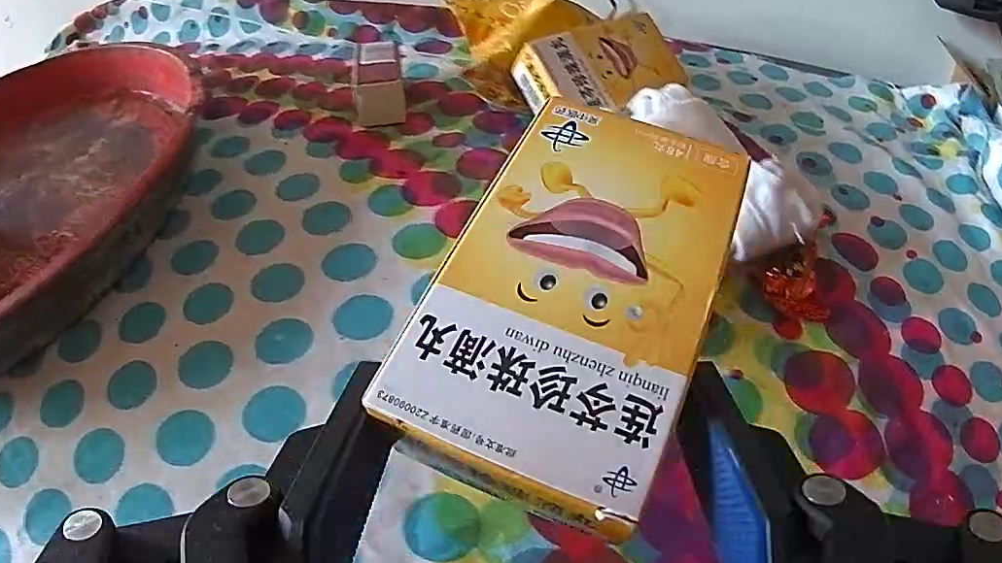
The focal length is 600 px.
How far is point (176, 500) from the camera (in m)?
0.16
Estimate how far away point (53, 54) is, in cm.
45.6
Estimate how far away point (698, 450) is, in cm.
9.7
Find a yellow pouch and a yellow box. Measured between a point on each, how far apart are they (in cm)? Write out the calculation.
Yellow pouch: pixel (518, 7), depth ≈ 35.2 cm
Yellow box: pixel (539, 366), depth ≈ 10.0 cm
Gap in the image plane ≈ 15.6 cm
Depth gap = 35.2 - 10.0 = 25.2 cm
Distance = sqrt(gap in the image plane^2 + depth gap^2) = sqrt(15.6^2 + 25.2^2) = 29.6 cm
